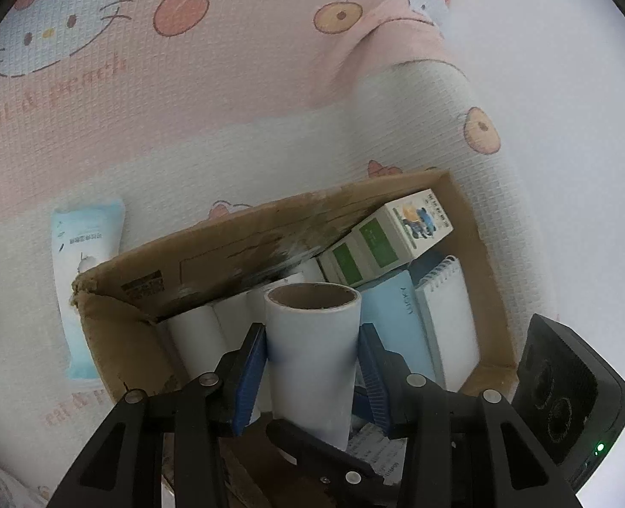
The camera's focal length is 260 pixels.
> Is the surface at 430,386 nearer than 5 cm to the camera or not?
no
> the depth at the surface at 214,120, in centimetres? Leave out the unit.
31
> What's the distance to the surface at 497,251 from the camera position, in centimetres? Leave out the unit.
23
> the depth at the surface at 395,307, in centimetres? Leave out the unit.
21
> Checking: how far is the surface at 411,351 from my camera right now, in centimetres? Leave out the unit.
21
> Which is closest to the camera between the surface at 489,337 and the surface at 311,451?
surface at 311,451
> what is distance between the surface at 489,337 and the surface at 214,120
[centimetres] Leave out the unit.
45
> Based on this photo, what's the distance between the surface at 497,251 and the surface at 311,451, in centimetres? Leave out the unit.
26
